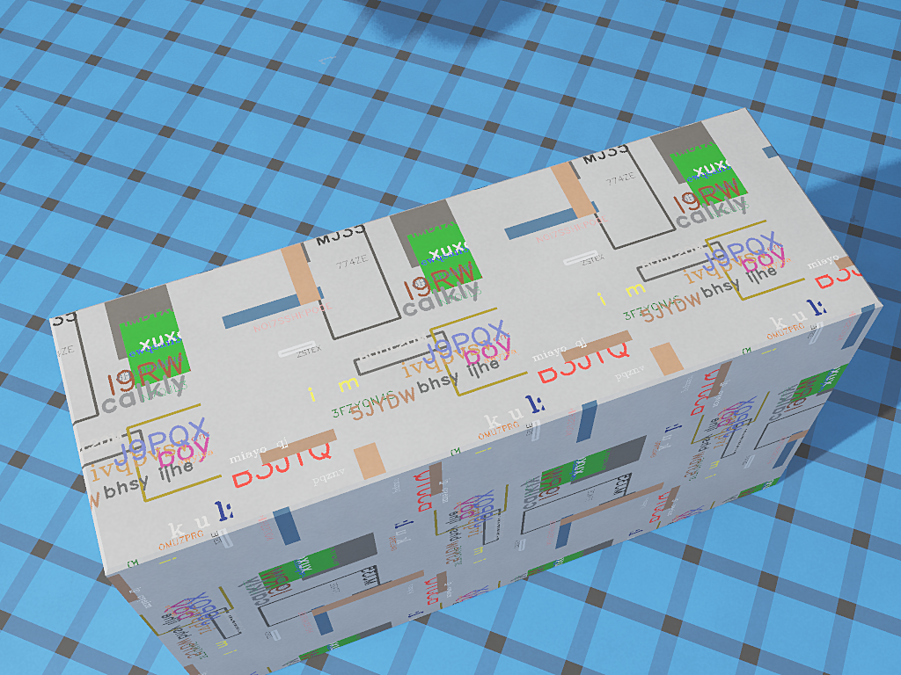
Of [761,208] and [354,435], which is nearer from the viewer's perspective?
[354,435]

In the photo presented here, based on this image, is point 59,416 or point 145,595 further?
point 59,416

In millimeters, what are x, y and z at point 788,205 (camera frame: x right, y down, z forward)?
(74, -29, 241)

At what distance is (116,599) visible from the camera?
0.29 meters

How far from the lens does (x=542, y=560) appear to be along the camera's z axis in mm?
287

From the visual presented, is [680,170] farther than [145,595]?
Yes

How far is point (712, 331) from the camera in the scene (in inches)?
8.83

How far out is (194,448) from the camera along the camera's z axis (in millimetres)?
212

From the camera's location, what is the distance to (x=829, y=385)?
0.840 ft

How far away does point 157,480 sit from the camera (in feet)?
0.69

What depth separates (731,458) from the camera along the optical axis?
274 millimetres

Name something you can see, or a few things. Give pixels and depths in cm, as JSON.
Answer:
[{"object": "box", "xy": [456, 393], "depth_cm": 21.8}]

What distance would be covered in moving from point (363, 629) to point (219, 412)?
0.09 metres

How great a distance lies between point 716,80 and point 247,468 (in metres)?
0.25

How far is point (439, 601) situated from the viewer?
0.28m

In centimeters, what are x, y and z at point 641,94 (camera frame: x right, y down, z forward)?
(6.7, -8.5, 38.5)

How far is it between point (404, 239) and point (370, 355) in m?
0.03

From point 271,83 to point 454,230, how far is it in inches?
6.99
